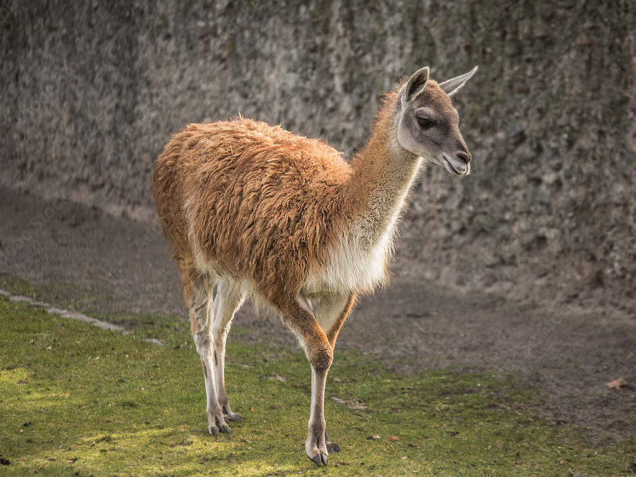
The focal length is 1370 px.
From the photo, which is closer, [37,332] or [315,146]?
[315,146]

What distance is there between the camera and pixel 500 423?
28.8 ft

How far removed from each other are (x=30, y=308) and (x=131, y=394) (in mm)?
3588

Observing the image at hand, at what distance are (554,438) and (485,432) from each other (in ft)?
1.42

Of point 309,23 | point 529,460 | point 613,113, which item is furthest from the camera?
point 309,23

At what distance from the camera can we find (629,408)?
9166mm

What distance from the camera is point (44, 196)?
69.1ft

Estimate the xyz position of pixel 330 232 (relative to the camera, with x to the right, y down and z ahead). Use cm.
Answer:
(7, -3, 750)

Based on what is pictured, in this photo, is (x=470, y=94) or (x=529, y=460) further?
(x=470, y=94)

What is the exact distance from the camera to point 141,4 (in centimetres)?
1961

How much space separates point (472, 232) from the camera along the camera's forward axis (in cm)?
1442

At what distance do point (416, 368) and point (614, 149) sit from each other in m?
2.99

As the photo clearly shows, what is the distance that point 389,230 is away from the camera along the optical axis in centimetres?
761

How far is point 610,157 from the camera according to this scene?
487 inches

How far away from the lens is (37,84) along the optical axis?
21.5 meters

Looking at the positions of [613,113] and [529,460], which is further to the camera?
[613,113]

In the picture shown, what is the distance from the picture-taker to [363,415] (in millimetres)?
8786

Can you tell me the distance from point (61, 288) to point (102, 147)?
6752 mm

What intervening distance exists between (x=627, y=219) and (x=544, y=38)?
6.93ft

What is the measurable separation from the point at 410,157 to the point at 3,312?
528 centimetres

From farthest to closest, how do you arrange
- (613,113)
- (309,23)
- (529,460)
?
(309,23) → (613,113) → (529,460)

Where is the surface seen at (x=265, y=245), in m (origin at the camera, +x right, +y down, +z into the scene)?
(-0.29, 0.04, 7.56)

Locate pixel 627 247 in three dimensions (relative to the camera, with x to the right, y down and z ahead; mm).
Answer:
(2761, 83, 12190)
